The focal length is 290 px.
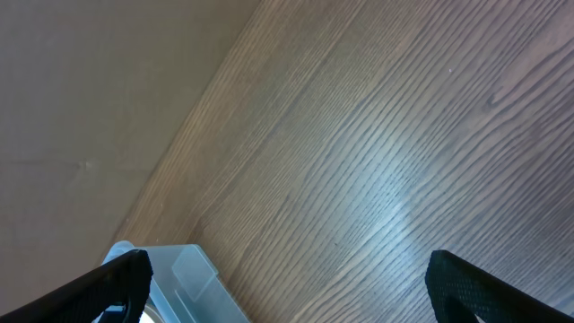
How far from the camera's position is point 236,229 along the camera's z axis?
464 millimetres

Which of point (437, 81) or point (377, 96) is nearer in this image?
point (437, 81)

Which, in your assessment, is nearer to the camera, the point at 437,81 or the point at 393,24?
the point at 437,81

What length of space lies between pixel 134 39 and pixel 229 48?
0.156 metres

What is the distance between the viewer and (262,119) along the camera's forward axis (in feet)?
1.505

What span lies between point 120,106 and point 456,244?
0.492 m

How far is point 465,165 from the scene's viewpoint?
32.3cm

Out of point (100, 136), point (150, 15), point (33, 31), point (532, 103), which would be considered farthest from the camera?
point (100, 136)

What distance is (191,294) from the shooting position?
19.28 inches

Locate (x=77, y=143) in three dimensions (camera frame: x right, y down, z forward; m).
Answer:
(-0.313, -0.026, 0.436)

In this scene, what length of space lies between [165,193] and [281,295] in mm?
289

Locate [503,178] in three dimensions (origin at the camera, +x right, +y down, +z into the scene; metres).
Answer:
(0.232, 0.019, 0.306)

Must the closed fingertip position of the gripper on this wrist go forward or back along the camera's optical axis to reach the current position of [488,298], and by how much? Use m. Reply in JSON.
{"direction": "back", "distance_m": 0.028}

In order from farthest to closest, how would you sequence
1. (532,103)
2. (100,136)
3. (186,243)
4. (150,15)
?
(186,243) > (100,136) > (150,15) > (532,103)

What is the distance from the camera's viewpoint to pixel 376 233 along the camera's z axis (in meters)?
0.362

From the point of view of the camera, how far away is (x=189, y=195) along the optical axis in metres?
0.519

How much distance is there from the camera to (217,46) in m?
0.490

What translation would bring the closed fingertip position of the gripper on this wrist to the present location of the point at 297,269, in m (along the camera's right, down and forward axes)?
(0.018, 0.119, 0.314)

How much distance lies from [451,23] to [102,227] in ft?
2.210

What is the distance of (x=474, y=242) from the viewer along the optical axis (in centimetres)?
31.3

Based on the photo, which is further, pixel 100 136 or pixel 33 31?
pixel 100 136

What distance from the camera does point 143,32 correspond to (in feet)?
1.318

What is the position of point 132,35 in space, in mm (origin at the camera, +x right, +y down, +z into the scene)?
(-208, -170, 394)

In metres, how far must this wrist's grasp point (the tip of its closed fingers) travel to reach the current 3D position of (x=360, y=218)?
0.298

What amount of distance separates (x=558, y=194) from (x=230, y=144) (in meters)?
0.417

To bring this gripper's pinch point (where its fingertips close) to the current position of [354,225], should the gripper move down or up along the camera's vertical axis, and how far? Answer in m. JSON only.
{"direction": "down", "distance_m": 0.050}

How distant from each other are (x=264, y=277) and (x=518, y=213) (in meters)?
0.327
